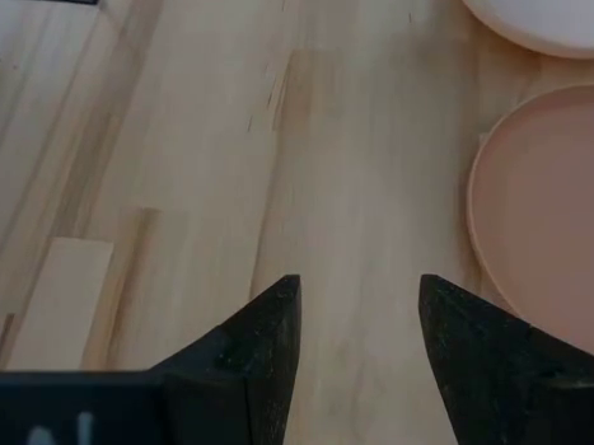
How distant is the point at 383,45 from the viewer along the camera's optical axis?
0.306m

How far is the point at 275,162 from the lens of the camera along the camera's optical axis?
27.8cm

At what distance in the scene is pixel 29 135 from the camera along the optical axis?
0.994 feet

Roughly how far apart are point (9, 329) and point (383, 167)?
0.248 meters

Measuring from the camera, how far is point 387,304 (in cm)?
23.8

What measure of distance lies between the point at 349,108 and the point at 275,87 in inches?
2.22

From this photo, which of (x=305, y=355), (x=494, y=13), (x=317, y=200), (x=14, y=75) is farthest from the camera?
(x=14, y=75)

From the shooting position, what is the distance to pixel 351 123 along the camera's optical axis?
28.3 cm

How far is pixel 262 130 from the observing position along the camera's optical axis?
0.288 meters

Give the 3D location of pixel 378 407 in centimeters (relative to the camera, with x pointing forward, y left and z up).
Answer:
(22.0, -4.5, -10.1)

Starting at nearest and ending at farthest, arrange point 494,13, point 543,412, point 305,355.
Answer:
1. point 543,412
2. point 305,355
3. point 494,13

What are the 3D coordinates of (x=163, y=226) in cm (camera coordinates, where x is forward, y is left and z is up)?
(26.9, 8.4, -0.3)

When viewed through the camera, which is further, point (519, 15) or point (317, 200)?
point (519, 15)

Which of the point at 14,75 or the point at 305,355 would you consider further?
the point at 14,75

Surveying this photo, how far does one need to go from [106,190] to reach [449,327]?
257 mm

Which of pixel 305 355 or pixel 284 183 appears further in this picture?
pixel 284 183

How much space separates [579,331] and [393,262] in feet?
0.370

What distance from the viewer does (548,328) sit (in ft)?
0.735

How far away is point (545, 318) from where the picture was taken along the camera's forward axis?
0.742 ft

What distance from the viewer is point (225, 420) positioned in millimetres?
51

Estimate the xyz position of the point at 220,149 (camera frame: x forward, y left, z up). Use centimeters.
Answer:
(28.5, 5.1, 5.0)

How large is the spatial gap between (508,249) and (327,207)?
114mm

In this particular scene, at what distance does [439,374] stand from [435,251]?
0.166 meters
